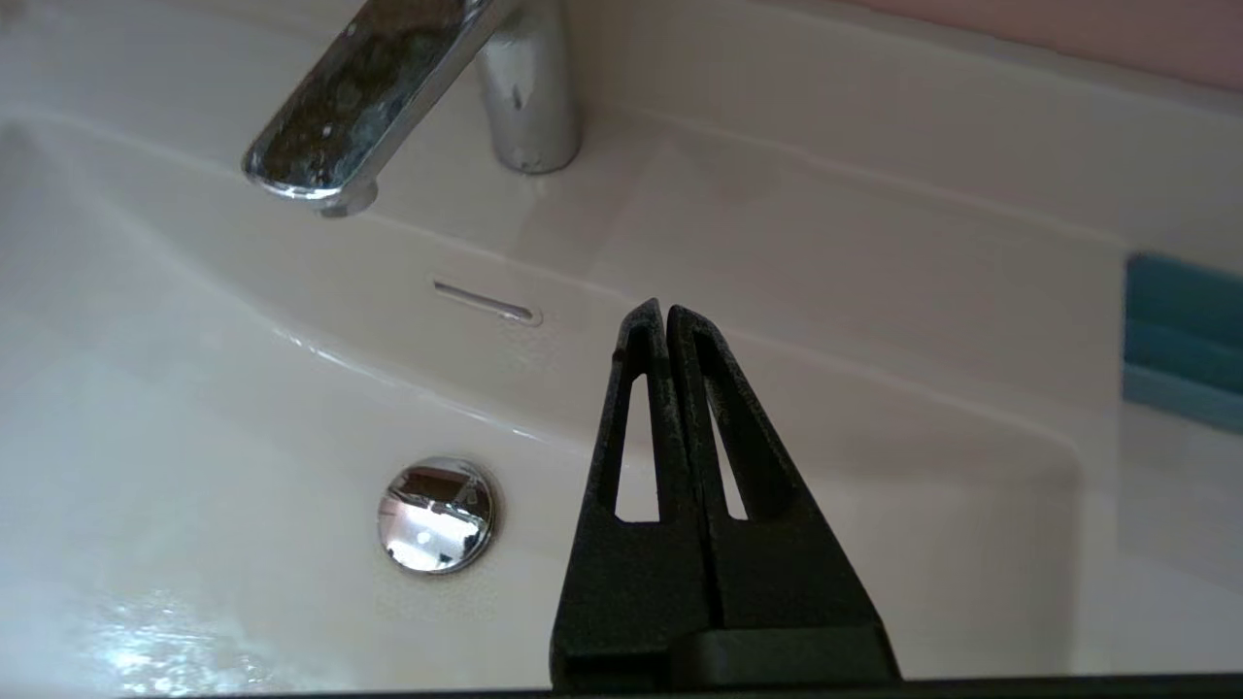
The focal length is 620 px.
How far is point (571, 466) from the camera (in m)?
0.370
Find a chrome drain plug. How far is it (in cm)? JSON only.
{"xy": [437, 515], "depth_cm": 35.7}
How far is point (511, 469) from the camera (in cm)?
37.2
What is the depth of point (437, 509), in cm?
35.9
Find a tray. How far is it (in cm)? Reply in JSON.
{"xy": [1185, 341], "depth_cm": 31.7}
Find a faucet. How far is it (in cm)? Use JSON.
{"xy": [388, 88], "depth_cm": 21.1}
